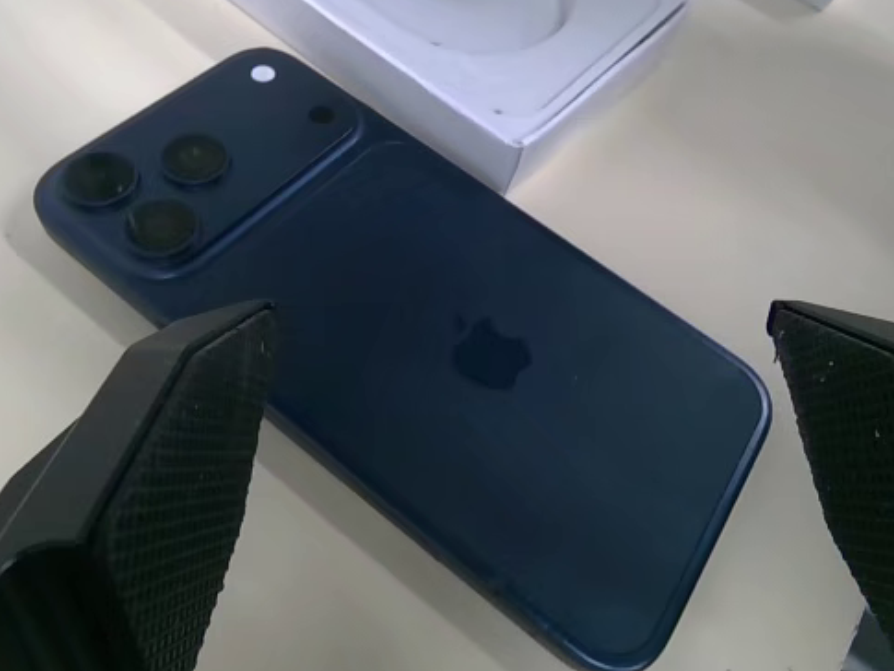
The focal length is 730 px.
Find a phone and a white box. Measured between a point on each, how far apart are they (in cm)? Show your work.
Phone: pixel (559, 439), depth ~ 14.8 cm
White box: pixel (493, 21), depth ~ 21.8 cm
Offset across the image ~ 11.0 cm
Depth offset = 21.8 - 14.8 = 7.0 cm
Total distance = sqrt(offset across the image**2 + depth offset**2) = sqrt(11.0**2 + 7.0**2) = 13.0 cm
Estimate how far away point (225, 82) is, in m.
0.183
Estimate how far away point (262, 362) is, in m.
0.097
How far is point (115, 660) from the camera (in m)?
0.061
